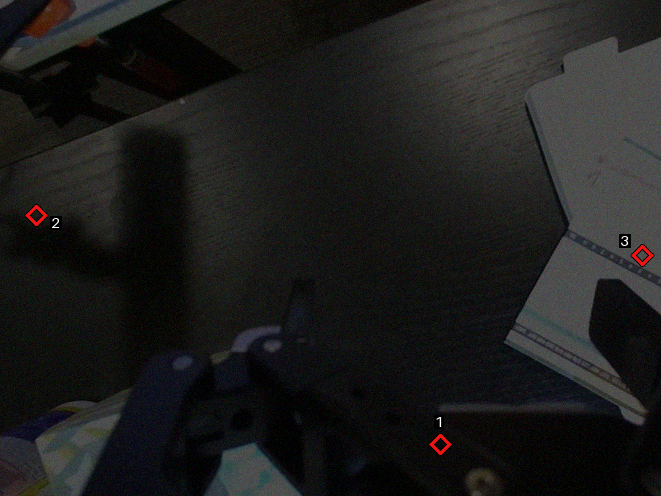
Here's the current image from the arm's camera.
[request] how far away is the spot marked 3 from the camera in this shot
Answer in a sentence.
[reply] The camera's distance to the spot marked 3 comes out to 32.4 centimetres.
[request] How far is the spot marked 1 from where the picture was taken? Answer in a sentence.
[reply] The spot marked 1 has a depth from the camera of 7.5 centimetres.
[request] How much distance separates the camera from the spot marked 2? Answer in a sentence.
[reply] From where the picture was taken, the spot marked 2 is about 43.8 centimetres away.
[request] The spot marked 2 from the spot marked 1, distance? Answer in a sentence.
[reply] distance from the spot marked 2 to the spot marked 1 is roughly 45.0 centimetres
